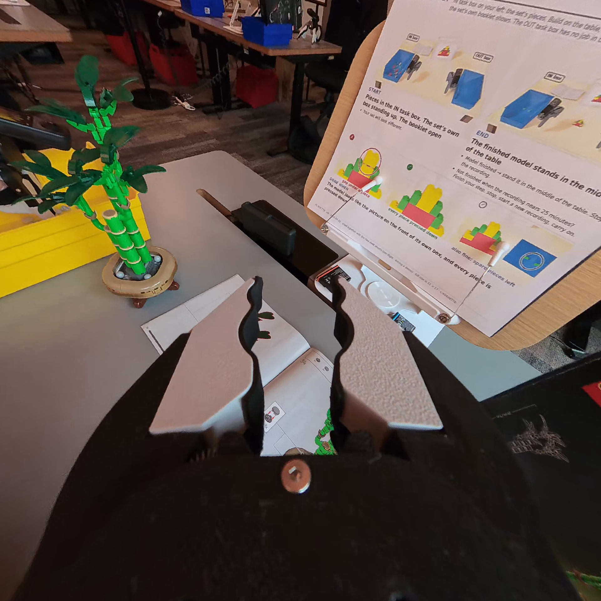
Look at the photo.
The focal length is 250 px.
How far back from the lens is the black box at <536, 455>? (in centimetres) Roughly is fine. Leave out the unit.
18
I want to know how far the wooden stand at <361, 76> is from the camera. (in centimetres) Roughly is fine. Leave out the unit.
29
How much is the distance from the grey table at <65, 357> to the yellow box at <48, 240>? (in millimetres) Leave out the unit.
178
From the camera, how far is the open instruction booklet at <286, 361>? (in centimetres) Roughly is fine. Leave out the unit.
37
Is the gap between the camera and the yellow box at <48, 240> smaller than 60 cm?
yes
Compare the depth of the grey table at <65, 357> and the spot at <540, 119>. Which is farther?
grey table at <65, 357>
